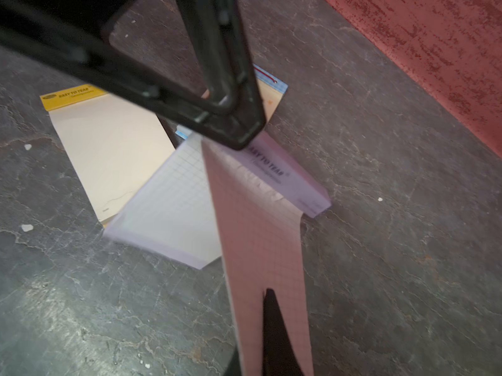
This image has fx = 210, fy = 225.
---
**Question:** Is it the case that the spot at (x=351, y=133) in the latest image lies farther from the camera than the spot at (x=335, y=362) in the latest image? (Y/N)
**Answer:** Y

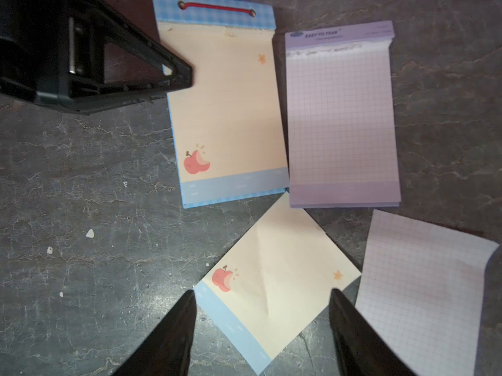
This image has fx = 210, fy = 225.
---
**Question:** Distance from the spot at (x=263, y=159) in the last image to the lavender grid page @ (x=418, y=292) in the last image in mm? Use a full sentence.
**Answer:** As the crow flies, the lavender grid page @ (x=418, y=292) in the last image to the spot at (x=263, y=159) in the last image is 163mm.

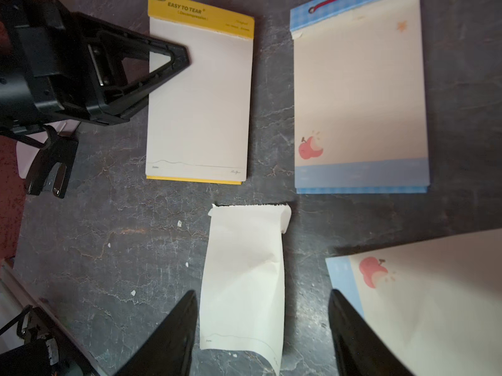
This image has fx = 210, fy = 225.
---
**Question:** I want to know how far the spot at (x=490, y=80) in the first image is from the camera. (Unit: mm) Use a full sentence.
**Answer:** The estimated depth of the spot at (x=490, y=80) in the first image from the camera is 358mm.

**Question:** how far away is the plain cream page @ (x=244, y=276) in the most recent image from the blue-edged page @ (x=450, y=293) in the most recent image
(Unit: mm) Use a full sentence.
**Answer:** As the crow flies, the blue-edged page @ (x=450, y=293) in the most recent image to the plain cream page @ (x=244, y=276) in the most recent image is 152mm.

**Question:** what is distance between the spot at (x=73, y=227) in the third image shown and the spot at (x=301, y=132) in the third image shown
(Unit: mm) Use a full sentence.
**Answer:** The distance of the spot at (x=73, y=227) in the third image shown from the spot at (x=301, y=132) in the third image shown is about 405mm.

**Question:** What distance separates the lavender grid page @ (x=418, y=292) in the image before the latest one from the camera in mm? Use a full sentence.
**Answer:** As far as I can tell, the lavender grid page @ (x=418, y=292) in the image before the latest one is 169mm from the camera.

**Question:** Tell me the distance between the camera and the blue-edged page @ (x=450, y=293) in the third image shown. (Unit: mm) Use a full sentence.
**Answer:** The blue-edged page @ (x=450, y=293) in the third image shown appears at a camera distance of 129mm.

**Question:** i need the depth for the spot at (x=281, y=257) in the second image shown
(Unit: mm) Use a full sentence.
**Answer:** The spot at (x=281, y=257) in the second image shown sits 189mm from the camera.

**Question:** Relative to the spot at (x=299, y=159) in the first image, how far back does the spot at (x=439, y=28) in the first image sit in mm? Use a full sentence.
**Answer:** How much farther the spot at (x=439, y=28) in the first image is than the spot at (x=299, y=159) in the first image from the camera: 76mm.

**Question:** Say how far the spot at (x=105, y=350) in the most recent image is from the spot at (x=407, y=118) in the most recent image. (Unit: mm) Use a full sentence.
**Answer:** In the real scene, the spot at (x=105, y=350) in the most recent image and the spot at (x=407, y=118) in the most recent image are separated by 429mm, point to point.

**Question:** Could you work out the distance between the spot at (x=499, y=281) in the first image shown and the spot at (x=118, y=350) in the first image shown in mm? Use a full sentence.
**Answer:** Measured in 3D, the distance from the spot at (x=499, y=281) in the first image shown to the spot at (x=118, y=350) in the first image shown is 483mm.

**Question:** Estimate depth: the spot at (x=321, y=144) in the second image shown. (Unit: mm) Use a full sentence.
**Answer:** The distance from the camera to the spot at (x=321, y=144) in the second image shown is 189mm.

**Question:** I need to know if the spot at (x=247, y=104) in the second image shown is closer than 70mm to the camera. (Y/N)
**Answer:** N

